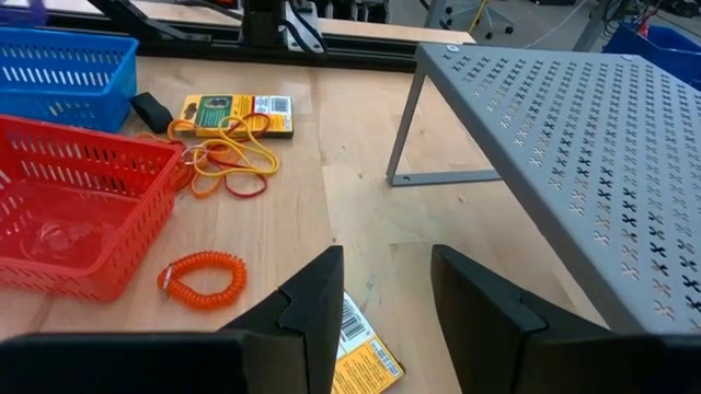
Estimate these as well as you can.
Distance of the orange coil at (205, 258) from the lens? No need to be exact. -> 26 cm.
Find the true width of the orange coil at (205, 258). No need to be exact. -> 6 cm.
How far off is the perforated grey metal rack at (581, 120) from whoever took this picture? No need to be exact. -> 22 cm.
